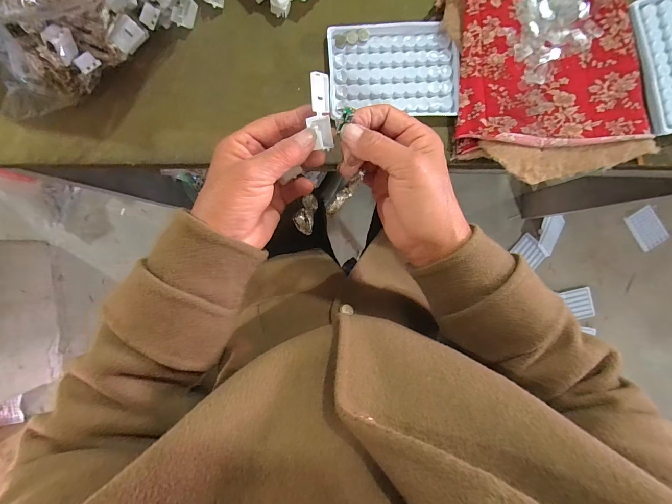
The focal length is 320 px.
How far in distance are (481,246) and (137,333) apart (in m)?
0.257

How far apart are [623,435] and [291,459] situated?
0.213 m

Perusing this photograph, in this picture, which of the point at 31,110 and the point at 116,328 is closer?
the point at 116,328

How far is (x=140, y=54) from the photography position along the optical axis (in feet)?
1.058

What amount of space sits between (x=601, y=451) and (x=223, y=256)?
24.7cm

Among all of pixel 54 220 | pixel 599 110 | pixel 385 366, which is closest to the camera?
pixel 385 366

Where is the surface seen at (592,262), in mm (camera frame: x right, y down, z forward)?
(827, 34, 1035)

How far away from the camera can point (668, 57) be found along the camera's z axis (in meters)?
0.302

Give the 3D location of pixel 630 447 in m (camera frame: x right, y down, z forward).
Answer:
(0.183, 0.122, 0.200)

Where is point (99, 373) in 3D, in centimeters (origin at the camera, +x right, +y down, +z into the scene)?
(-16.5, 8.5, 22.4)

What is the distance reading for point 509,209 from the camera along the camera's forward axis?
990 mm

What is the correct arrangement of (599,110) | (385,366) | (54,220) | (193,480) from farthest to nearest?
(54,220) > (599,110) > (385,366) > (193,480)

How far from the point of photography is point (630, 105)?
0.980 ft

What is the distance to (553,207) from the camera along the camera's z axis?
33.46 inches

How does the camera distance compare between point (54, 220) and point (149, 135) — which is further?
point (54, 220)

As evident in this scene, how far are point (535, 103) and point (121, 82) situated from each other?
0.409 meters

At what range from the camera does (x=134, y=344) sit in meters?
0.227

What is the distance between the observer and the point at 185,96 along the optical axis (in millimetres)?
326

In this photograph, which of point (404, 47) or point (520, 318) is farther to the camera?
point (404, 47)

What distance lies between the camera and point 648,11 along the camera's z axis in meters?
0.302

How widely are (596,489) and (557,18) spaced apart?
378 mm

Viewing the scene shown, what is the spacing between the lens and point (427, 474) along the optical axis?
13.5 centimetres

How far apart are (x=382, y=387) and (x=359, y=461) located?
2.06 inches
